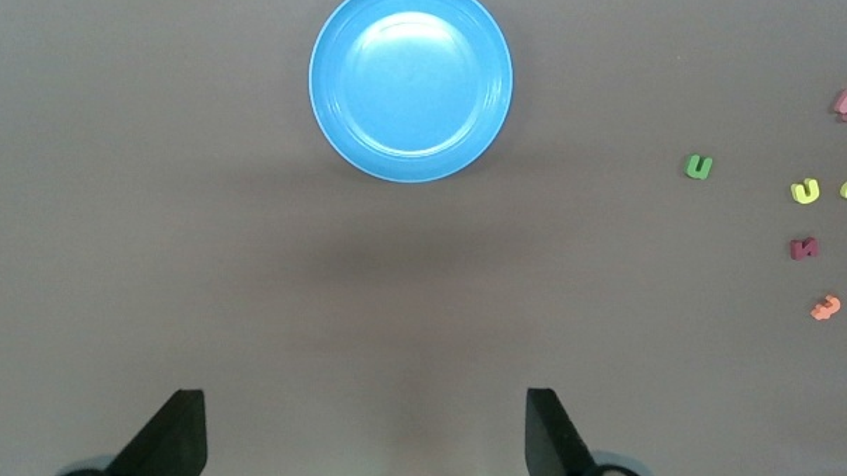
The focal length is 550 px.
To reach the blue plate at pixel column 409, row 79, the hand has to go right.
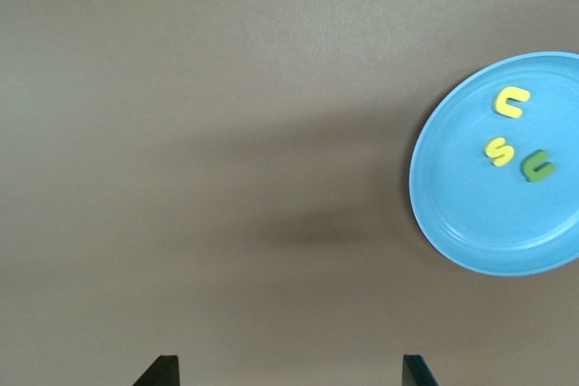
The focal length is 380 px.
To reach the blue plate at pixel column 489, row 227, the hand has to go right.
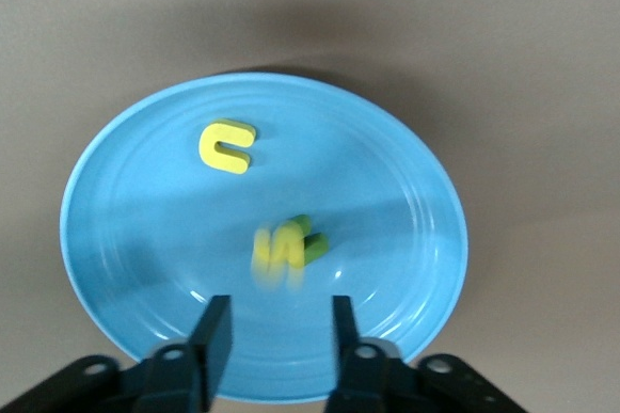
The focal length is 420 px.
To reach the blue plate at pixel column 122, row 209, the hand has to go left.
